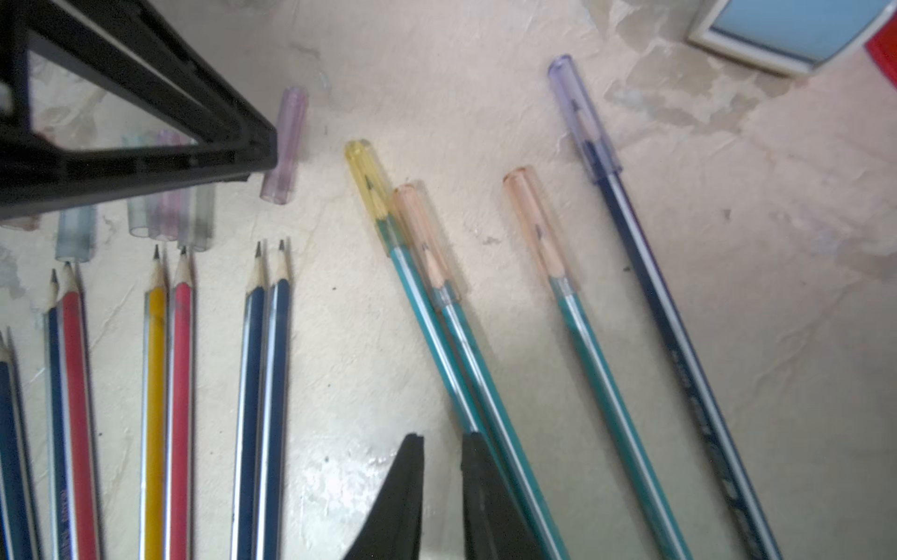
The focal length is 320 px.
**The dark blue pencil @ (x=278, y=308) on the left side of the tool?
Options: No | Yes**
Yes

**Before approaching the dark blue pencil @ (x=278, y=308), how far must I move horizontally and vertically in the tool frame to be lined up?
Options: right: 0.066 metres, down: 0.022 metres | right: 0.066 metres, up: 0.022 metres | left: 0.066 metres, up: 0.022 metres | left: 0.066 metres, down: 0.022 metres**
left: 0.066 metres, up: 0.022 metres

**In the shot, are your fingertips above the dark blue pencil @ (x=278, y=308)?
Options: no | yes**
no

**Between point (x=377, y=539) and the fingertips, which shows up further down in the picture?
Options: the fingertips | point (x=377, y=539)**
point (x=377, y=539)

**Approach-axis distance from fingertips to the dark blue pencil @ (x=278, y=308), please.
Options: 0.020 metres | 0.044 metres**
0.044 metres

